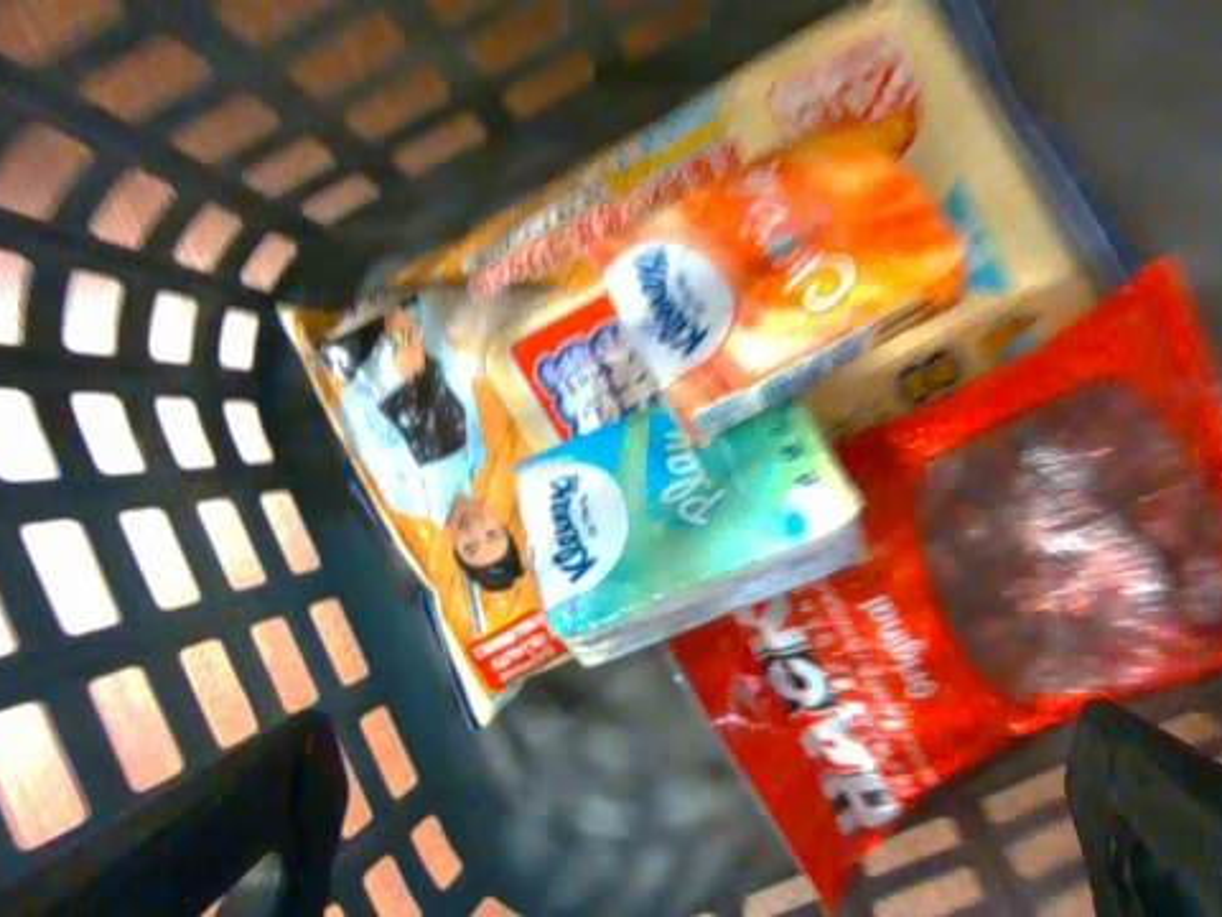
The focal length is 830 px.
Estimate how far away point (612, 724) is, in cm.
25.5
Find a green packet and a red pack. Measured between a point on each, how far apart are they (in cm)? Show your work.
Green packet: at (678, 531), depth ≈ 19.0 cm
Red pack: at (1080, 574), depth ≈ 21.3 cm
Offset across the image ≈ 10.4 cm
Depth offset = 21.3 − 19.0 = 2.3 cm
Total distance = √(offset across the image² + depth offset²) = √(10.4² + 2.3²) = 10.7 cm
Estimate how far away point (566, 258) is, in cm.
21.8
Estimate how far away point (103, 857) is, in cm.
6.2
